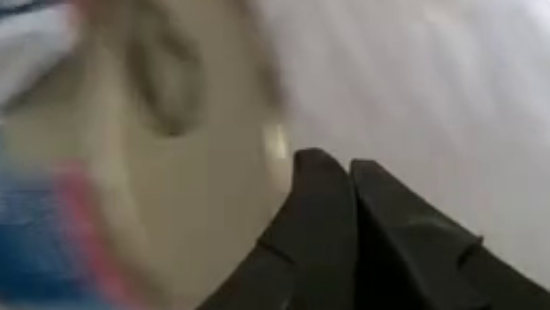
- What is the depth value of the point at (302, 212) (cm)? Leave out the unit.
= 8.5
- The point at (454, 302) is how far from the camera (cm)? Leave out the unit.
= 6.5
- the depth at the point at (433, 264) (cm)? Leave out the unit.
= 7.2
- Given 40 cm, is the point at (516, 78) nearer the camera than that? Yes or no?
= Yes.
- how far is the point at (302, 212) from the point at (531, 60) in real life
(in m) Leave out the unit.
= 0.106
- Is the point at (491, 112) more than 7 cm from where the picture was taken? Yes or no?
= Yes.
